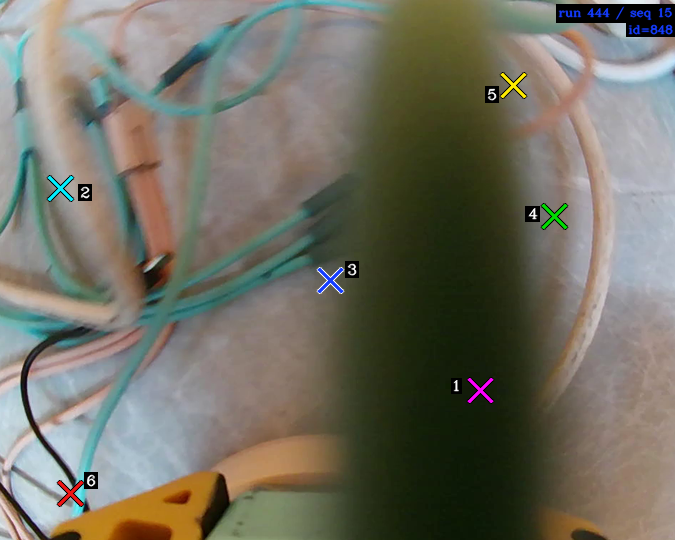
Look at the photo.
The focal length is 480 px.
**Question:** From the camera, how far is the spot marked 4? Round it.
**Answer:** 15 cm

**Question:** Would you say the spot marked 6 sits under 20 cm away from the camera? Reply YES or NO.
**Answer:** YES

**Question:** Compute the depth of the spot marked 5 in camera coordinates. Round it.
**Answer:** 16 cm

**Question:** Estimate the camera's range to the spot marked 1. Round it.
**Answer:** 14 cm

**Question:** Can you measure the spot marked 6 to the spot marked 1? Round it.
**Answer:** 15 cm

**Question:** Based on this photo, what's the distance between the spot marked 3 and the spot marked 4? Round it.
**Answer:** 8 cm

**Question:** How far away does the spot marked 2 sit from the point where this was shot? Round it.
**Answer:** 16 cm

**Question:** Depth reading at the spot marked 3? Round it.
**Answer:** 15 cm

